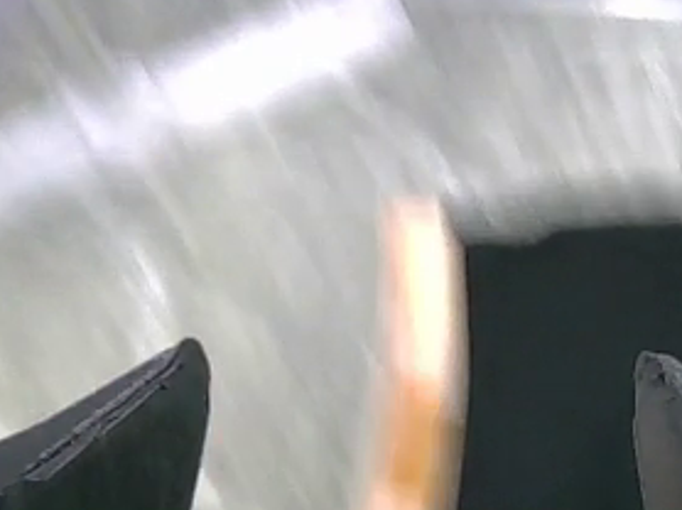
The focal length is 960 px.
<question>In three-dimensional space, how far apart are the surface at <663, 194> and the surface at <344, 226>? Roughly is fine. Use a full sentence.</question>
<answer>Taking depth into account, the surface at <663, 194> and the surface at <344, 226> are 18 cm apart.</answer>
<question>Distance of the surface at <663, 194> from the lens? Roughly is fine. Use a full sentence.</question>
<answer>In camera coordinates, the surface at <663, 194> has a depth of 52 cm.</answer>
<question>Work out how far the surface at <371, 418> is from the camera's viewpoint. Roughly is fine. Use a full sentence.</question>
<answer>The distance between the lens and the surface at <371, 418> is 48 cm.</answer>
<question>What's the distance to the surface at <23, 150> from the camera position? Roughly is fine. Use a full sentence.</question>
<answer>The camera sees the surface at <23, 150> at a depth of 61 cm.</answer>
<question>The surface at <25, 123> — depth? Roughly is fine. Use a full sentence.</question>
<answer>The picture puts the surface at <25, 123> at a depth of 66 cm.</answer>
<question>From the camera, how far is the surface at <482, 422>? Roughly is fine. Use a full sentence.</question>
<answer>The depth of the surface at <482, 422> is 46 cm.</answer>
